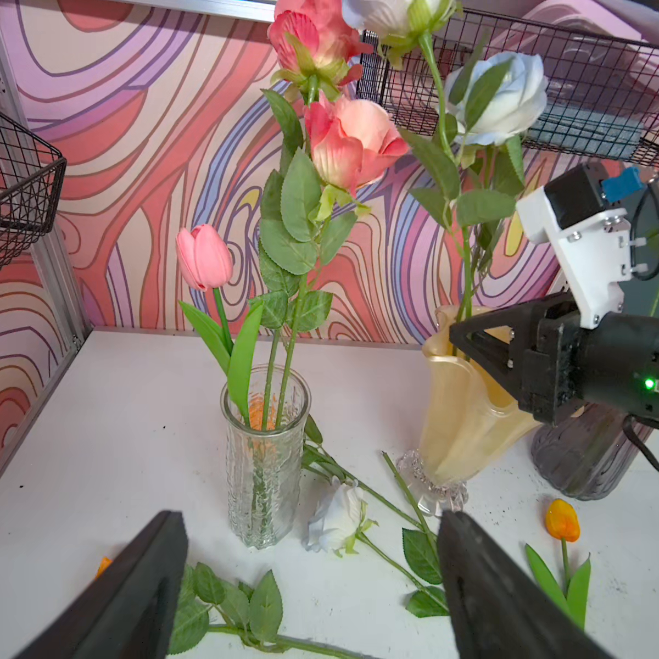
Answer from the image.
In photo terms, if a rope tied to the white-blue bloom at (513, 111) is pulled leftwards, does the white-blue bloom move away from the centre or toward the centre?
Toward the centre.

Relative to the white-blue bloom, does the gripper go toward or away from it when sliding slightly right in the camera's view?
Toward.

